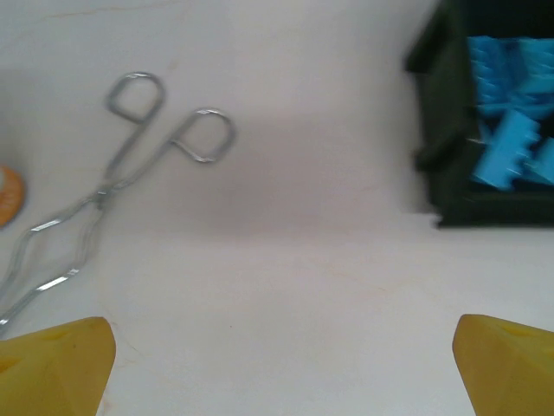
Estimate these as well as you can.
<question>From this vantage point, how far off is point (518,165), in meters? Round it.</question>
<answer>0.24 m from the camera.</answer>
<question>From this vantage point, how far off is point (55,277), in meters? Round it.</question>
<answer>0.24 m from the camera.</answer>
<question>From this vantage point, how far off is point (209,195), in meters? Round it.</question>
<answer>0.26 m from the camera.</answer>
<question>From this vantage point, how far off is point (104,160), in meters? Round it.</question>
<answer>0.26 m from the camera.</answer>
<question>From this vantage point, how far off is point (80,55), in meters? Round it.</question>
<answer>0.29 m from the camera.</answer>
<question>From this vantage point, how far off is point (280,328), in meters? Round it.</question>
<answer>0.23 m from the camera.</answer>
